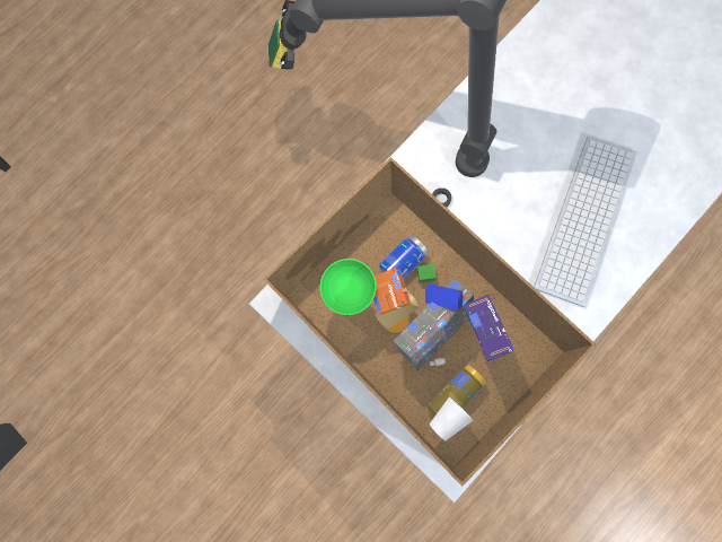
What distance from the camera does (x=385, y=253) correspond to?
1.456 metres

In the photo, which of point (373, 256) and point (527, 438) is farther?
point (527, 438)

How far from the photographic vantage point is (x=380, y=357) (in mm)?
1401

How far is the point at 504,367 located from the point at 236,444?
1.115 meters

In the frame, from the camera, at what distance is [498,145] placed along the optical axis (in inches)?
59.02

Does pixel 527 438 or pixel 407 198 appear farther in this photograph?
pixel 527 438

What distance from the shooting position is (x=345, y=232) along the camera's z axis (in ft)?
4.687

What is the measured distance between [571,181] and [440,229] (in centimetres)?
37.7

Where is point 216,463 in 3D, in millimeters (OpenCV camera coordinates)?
(-523, 695, 2030)

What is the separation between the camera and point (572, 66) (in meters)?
1.531

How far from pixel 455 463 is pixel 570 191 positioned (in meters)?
0.740

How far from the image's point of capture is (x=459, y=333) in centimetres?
139.9

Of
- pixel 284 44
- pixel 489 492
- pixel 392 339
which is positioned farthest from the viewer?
pixel 489 492

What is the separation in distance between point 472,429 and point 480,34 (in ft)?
2.881

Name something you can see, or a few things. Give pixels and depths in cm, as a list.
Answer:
- block (443, 297): 123.3 cm
- box (390, 291): 125.6 cm

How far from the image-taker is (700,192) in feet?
4.696

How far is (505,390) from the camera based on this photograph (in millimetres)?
1362

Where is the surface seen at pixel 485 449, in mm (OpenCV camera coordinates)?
(264, 379, 1189)
